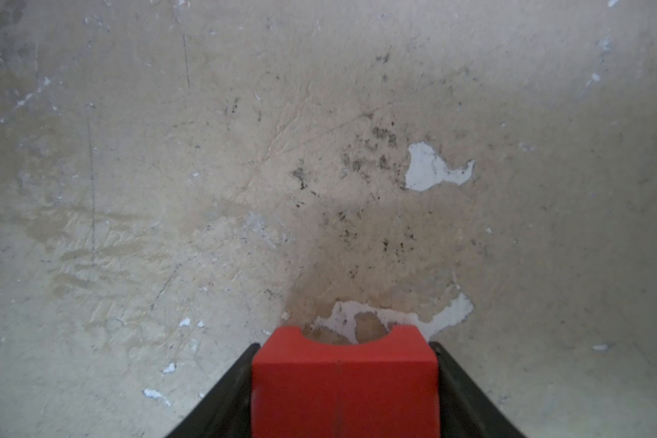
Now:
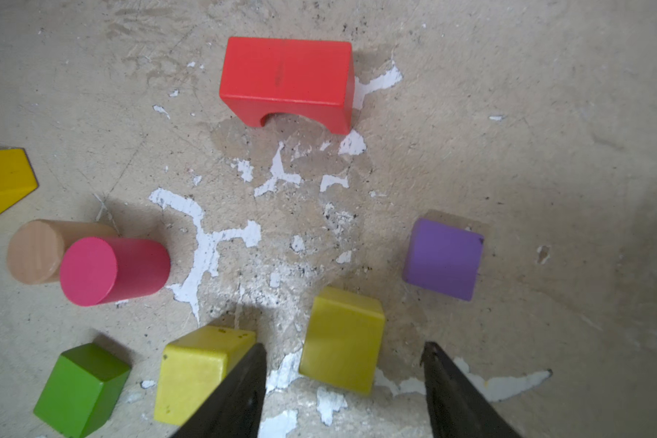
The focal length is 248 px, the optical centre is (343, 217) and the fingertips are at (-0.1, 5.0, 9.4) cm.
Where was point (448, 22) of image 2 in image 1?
[518, 222]
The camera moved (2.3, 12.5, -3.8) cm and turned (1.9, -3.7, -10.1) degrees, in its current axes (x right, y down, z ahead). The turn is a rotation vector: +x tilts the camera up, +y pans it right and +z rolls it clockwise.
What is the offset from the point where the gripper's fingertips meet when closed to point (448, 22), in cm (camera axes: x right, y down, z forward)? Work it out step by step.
In image 1: (518, 222)
Lens distortion: small
Corrected for the turn = (518, 222) rotated by (-1.9, 3.7, 10.1) degrees = (539, 264)
Parallax in y = 264 - 22 = 242 px
Pixels from centre = 264 - 217 = 47 px
Depth = (focal length * move down - pixels from centre * move ahead) / parallax = (248 * 12.5 - 47 * (-3.8)) / 242 = (3100 - (-178.6)) / 242 = 3278.6 / 242 = 13.5 cm
Right of the camera ~ 5.7 cm
Down from the camera ~ -9.9 cm
Offset = (right, down, depth) - fingertips = (5.7, -9.9, 13.5) - (-0.1, 5.0, 9.4) = (5.8, -14.9, 4.1) cm
Between the fingers? no
